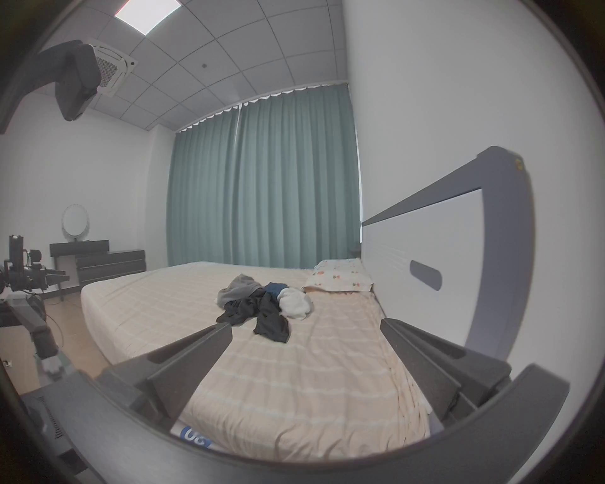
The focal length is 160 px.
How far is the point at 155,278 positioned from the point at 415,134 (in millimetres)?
1799

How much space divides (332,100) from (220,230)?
2.421 m

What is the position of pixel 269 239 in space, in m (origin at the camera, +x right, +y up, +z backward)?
(-0.414, 0.032, -2.059)

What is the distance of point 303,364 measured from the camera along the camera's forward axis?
38.9 cm

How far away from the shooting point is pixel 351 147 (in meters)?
1.761

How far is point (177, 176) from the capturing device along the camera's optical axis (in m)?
2.438

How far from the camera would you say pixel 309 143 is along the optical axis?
187.1 cm

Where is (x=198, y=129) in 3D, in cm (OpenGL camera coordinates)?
(-187.9, 207.1, -230.3)

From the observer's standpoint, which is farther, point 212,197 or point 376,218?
point 212,197

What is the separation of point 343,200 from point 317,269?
1.013 m

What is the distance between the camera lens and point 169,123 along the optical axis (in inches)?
84.47

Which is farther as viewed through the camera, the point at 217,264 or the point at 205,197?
the point at 205,197

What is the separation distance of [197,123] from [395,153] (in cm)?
349.8

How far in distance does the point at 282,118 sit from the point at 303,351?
8.341 feet

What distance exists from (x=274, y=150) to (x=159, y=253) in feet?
8.913

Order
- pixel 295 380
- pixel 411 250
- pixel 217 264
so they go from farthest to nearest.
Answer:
pixel 217 264 > pixel 411 250 > pixel 295 380

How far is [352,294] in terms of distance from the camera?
89.9cm

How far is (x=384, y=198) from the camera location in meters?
0.711

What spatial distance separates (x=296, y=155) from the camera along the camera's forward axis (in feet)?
6.285

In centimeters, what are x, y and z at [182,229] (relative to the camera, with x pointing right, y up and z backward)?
(-207.4, 22.9, -244.7)

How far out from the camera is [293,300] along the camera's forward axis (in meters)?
0.688

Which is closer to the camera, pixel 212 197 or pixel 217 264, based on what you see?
pixel 217 264

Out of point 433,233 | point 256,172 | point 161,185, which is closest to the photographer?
point 433,233
